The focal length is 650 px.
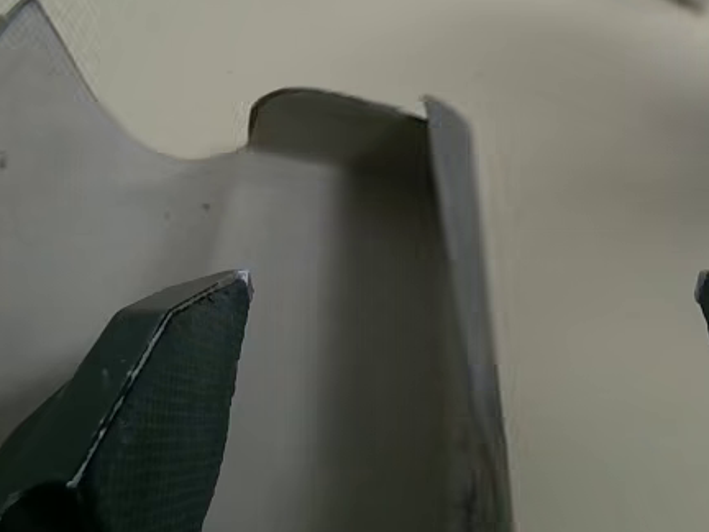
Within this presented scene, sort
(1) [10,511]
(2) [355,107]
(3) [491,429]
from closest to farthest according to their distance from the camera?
(1) [10,511] → (3) [491,429] → (2) [355,107]

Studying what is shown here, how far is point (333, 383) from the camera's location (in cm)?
13.4

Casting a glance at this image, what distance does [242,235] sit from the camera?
159 mm

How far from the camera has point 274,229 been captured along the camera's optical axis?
0.527 ft

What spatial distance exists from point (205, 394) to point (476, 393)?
0.064m

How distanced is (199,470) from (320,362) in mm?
56

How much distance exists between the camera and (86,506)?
2.34 inches

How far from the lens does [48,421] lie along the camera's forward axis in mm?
65

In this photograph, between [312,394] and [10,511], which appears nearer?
[10,511]

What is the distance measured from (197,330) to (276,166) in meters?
0.097

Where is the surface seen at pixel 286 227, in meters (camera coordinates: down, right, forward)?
(-0.009, -0.016, 0.161)

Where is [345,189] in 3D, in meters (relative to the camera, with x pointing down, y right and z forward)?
(-0.020, -0.002, 0.170)

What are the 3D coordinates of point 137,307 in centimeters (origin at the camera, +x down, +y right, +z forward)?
(0.5, -2.6, 8.1)

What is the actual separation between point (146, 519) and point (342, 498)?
0.179ft

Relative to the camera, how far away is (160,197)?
164mm

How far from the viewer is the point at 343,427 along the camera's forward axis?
0.416 ft

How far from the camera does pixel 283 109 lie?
6.38 inches

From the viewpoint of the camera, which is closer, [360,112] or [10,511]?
[10,511]

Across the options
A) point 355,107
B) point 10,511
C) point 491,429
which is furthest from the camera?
point 355,107

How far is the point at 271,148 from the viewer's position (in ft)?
0.566

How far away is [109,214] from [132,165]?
0.062 ft

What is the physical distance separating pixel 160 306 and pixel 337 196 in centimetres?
9.3
